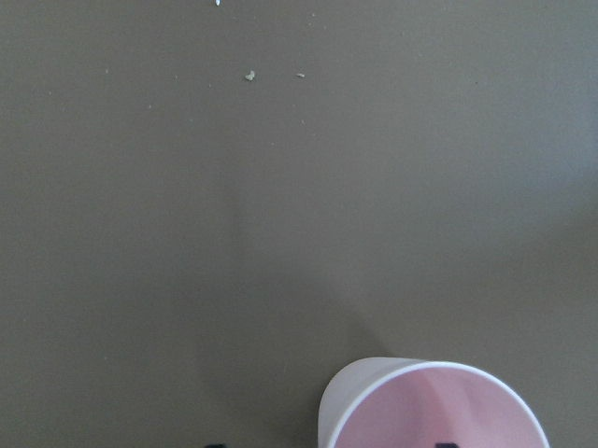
Please tell me the depth of the spot at pixel (219,200) as seen from the camera.
Options: 5 inches | 16 inches | 3 inches | 9 inches
9 inches
Estimate the distance that separates the spot at pixel (219,200) and the spot at pixel (270,370). In inches, please. Round it.
4 inches
What is the distance between the camera and the spot at pixel (337,407)?
Options: 7 inches | 4 inches | 14 inches | 28 inches
7 inches
Distance of the spot at pixel (67,380) from the lens?
Options: 8 inches | 16 inches
8 inches
How far away from the viewer does the spot at pixel (125,353) sit?
Options: 5 inches | 8 inches
8 inches
